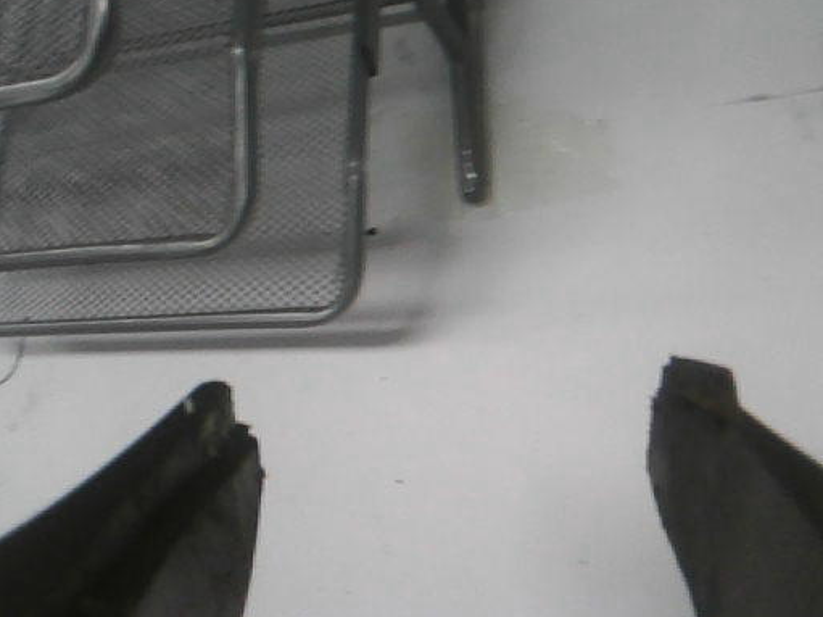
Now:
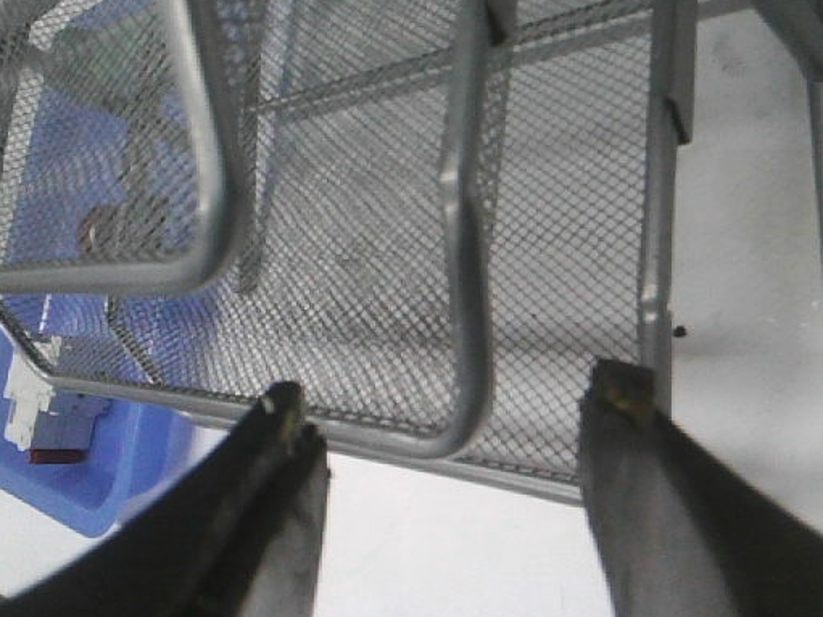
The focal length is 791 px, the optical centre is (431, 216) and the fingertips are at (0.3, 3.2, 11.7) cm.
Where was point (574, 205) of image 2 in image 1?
[295, 145]
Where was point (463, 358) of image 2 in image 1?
[240, 167]
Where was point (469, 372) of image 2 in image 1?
[244, 179]
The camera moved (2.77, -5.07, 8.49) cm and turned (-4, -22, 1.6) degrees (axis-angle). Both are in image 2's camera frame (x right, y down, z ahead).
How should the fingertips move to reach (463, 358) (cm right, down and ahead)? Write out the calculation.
Same point in image 1: (240, 167)
Lens distortion: small
Corrected for the turn = (240, 167) rotated by (4, 22, -1.6) degrees = (546, 113)
Disparity in y = 113 - 358 = -245 px
Pixels from centre = 113 - 216 = -103 px
Depth = (focal length · move down - pixels from centre · move ahead) / disparity = (791 · (-5.07) - (-103) · 8.49) / (-245) = (-4010.37 - (-874.47)) / (-245) = -3135.9 / (-245) = 12.8 cm
Right of the camera = (x - centre x) · depth / focal length = (463 - 431) · 12.8 / 791 = 0.5 cm
Down from the camera = (y - centre y) · depth / focal length = (358 - 216) · 12.8 / 791 = 2.3 cm
From the fingertips = (right, down, depth) - fingertips = (0.5, 2.3, 12.8) - (0.3, 3.2, 11.7) = (0.2, -0.9, 1.1) cm
Would closing now pinch that exact spot? maybe
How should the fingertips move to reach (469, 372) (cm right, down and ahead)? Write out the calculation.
Same point in image 1: (244, 179)
Lens distortion: small
Corrected for the turn = (244, 179) rotated by (4, 22, -1.6) degrees = (550, 125)
Disparity in y = 125 - 372 = -247 px
Pixels from centre = 125 - 216 = -91 px
Depth = (focal length · move down - pixels from centre · move ahead) / disparity = (791 · (-5.07) - (-91) · 8.49) / (-247) = (-4010.37 - (-772.59)) / (-247) = -3237.78 / (-247) = 13.1 cm
Right of the camera = (x - centre x) · depth / focal length = (469 - 431) · 13.1 / 791 = 0.6 cm
Down from the camera = (y - centre y) · depth / focal length = (372 - 216) · 13.1 / 791 = 2.6 cm
From the fingertips = (right, down, depth) - fingertips = (0.6, 2.6, 13.1) - (0.3, 3.2, 11.7) = (0.3, -0.6, 1.4) cm
Would closing now pinch that exact spot? no
